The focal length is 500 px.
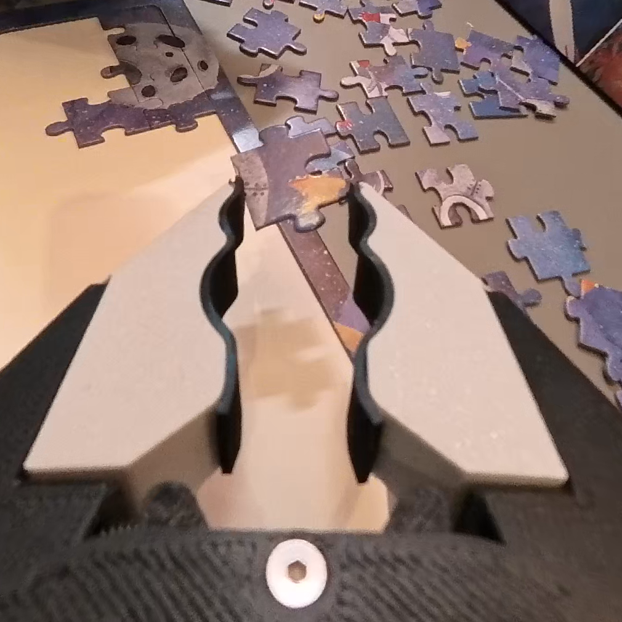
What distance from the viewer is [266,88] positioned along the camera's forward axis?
9.02 inches

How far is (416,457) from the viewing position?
7.2 cm

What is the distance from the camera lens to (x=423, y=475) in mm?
73

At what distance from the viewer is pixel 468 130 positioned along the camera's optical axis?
23.9cm

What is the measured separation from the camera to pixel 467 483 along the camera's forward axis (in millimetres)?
68

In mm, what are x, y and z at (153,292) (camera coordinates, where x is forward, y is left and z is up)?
(92, 29, 5)

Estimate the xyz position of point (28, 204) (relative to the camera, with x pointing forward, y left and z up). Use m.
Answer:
(0.189, 0.111, 0.044)

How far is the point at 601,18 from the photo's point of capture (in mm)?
249

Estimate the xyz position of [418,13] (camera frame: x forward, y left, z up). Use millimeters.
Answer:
(268, -64, 177)

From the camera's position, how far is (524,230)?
221 mm

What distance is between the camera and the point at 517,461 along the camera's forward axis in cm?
6.9

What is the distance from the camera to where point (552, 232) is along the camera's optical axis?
0.223 meters
